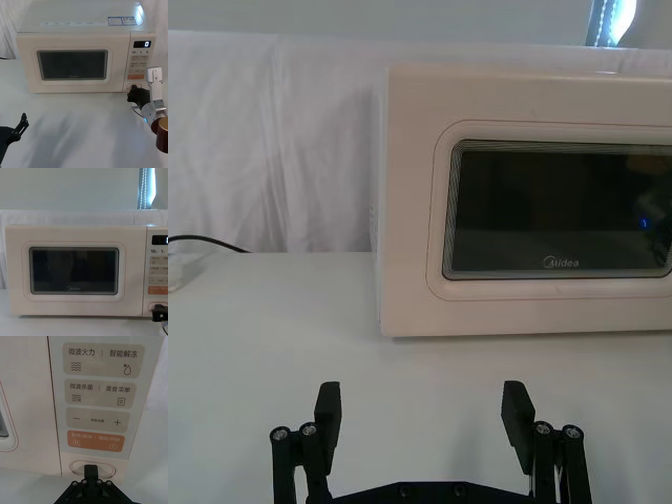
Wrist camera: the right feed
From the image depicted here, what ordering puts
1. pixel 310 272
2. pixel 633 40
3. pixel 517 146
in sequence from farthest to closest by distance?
pixel 633 40 > pixel 310 272 > pixel 517 146

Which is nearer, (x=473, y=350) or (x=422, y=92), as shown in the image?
(x=422, y=92)

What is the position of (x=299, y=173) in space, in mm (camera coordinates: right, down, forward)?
(-186, -121, 634)

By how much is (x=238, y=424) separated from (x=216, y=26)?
704 mm

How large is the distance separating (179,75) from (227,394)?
46.9cm

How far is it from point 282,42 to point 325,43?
2.37 inches

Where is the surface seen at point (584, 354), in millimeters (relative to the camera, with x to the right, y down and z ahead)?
(157, 98, 407)

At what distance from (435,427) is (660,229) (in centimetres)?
27.5

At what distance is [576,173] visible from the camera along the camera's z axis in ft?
1.18

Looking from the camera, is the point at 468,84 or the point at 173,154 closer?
the point at 468,84

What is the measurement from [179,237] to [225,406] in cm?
35.0

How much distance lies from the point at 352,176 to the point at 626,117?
41.4 centimetres

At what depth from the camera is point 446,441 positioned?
0.30 meters

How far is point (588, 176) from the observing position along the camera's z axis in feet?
1.19

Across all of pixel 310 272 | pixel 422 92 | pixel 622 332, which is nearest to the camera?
pixel 422 92

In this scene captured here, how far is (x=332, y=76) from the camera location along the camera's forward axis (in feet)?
1.96

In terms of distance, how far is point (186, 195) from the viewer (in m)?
0.61

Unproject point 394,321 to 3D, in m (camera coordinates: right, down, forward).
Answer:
(-0.024, 0.065, 0.386)

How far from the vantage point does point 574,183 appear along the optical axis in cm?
36.4

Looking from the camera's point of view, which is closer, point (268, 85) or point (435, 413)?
point (435, 413)

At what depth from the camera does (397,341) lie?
0.41 meters

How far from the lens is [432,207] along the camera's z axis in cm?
34.7

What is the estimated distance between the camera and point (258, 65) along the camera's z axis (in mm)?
576
